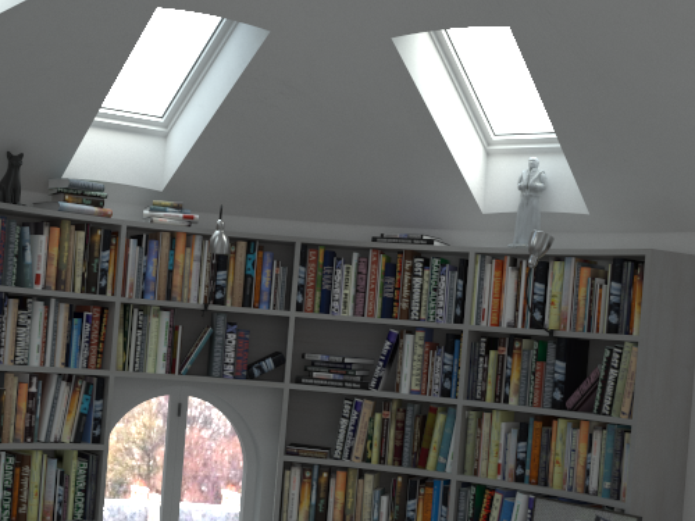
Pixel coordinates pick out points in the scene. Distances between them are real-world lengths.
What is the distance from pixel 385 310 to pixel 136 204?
1453mm

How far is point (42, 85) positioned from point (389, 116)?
5.55 feet

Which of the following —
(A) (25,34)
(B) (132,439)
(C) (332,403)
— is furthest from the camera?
(B) (132,439)

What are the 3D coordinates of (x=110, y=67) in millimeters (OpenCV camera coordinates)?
(-1087, -889, 5629)

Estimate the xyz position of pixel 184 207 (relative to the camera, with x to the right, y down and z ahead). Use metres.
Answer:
(-0.89, -0.29, 6.70)

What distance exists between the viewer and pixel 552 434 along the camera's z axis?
20.0 feet

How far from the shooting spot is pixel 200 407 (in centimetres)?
3318

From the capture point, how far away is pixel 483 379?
631 cm

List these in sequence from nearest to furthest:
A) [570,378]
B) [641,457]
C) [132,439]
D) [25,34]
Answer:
[25,34] → [641,457] → [570,378] → [132,439]

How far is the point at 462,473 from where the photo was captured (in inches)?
249

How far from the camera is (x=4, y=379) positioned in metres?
5.81

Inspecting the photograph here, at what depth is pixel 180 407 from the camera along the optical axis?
22.2ft

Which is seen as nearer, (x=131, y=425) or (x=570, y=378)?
(x=570, y=378)

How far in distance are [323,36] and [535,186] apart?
135 centimetres

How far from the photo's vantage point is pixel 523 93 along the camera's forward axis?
20313 millimetres

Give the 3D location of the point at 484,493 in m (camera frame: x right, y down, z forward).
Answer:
(0.68, 1.17, 6.22)

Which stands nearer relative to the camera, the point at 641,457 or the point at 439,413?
the point at 641,457

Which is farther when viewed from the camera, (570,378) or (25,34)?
(570,378)

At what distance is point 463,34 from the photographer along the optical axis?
20441 mm

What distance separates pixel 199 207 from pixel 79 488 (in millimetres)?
1664

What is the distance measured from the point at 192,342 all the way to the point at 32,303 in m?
1.02

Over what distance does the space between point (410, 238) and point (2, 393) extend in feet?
7.33

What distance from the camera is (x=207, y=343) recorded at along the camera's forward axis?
6699 mm
